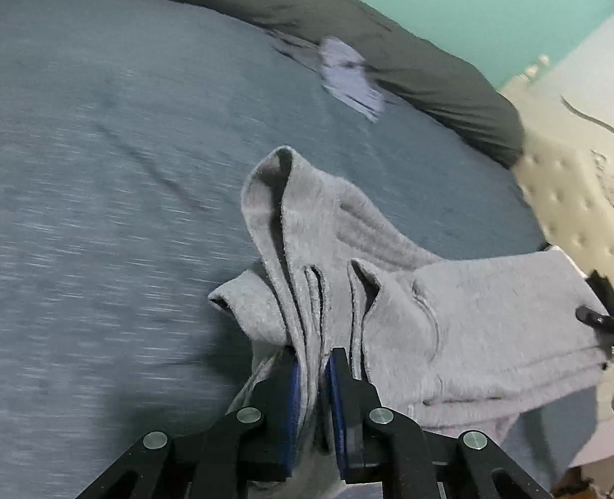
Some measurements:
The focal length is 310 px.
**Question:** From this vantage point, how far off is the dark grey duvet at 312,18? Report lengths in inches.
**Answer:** 23.7

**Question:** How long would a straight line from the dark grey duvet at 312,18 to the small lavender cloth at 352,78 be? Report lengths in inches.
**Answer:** 7.5

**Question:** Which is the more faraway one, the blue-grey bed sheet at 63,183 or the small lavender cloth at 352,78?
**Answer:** small lavender cloth

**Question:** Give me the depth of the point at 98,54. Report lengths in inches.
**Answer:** 12.4

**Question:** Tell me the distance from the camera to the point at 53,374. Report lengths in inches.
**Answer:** 5.8

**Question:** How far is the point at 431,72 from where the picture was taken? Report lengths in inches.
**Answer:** 30.7

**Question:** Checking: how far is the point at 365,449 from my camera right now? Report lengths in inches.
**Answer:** 2.5

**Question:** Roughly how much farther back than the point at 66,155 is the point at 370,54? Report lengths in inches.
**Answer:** 18.8

